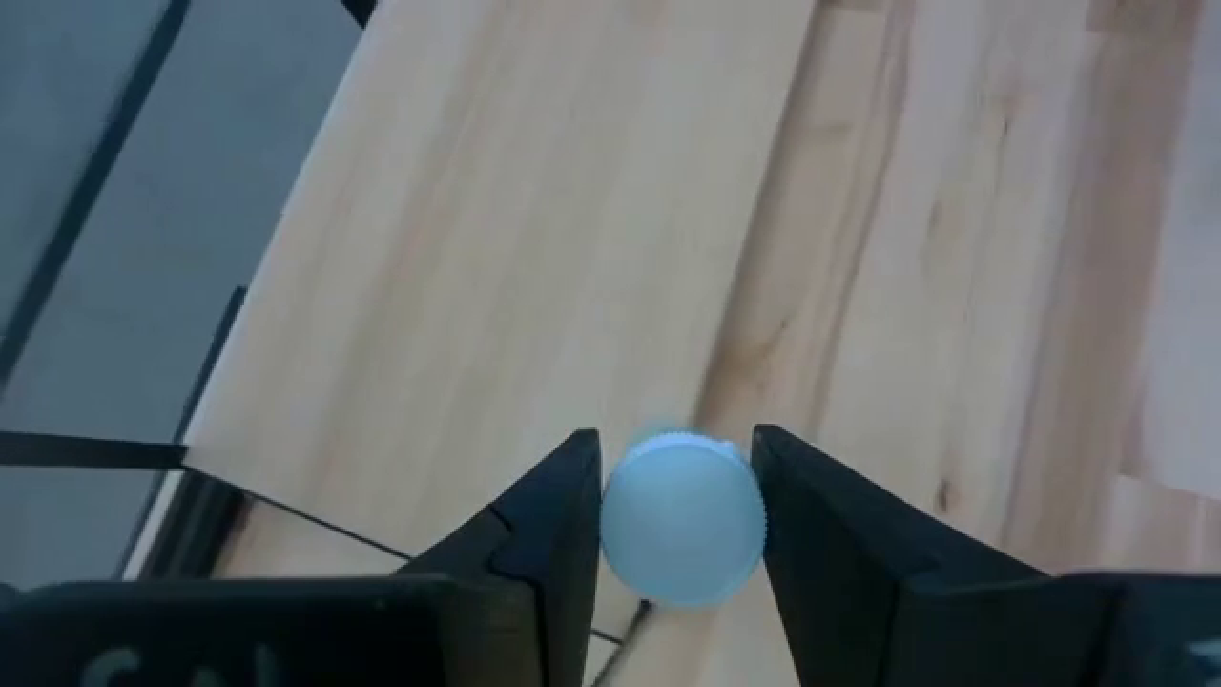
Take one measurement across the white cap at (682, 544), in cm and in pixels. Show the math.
True size: about 2.6 cm
Opposite edges: (682, 432), (682, 607)
Size in pixels = 607 - 432 = 175 px
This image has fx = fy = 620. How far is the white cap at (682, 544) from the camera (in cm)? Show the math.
Distance = focal length * true size / size in pixels = 620 * 2.6 / 175 = 9.2 cm
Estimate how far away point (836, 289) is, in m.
0.264
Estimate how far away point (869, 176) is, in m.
0.272
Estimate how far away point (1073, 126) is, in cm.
26.1
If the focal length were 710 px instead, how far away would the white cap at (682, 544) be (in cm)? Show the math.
Distance = focal length * true size / size in pixels = 710 * 2.6 / 175 = 10.5 cm
